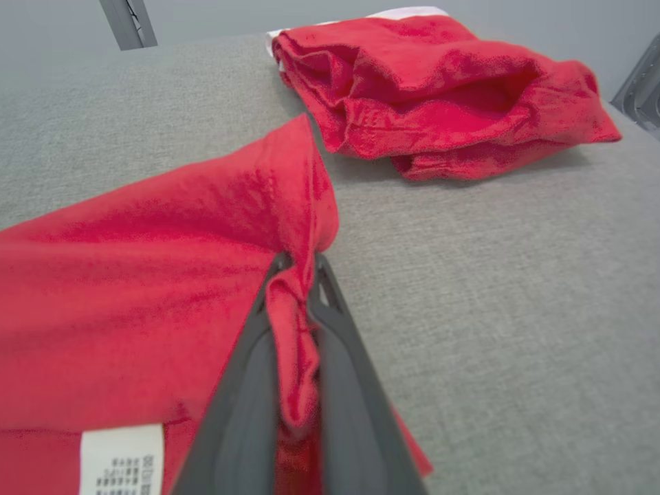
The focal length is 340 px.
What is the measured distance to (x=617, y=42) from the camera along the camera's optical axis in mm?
643

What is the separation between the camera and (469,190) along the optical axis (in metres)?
0.18

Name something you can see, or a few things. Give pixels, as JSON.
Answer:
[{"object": "red shirt", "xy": [92, 296]}]

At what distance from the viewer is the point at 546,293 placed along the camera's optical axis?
14.6 centimetres

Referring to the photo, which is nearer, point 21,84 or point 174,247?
point 174,247

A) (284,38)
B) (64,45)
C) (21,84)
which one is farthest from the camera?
(64,45)

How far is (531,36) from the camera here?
24.33 inches

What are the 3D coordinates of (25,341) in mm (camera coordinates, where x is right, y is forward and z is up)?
(-104, 105, -32)

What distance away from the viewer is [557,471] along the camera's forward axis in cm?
11.0

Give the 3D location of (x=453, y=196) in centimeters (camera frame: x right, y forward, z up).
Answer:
(6.2, 17.4, 2.6)

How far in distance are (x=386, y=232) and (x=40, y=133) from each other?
223mm

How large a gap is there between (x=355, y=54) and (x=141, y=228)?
0.12 meters

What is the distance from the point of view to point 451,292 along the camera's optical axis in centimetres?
14.3

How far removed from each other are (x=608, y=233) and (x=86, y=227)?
0.24 m

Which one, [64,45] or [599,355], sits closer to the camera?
[599,355]

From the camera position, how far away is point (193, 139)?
19.2cm

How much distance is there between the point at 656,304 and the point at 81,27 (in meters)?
0.73

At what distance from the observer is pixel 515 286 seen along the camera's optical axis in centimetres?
14.7
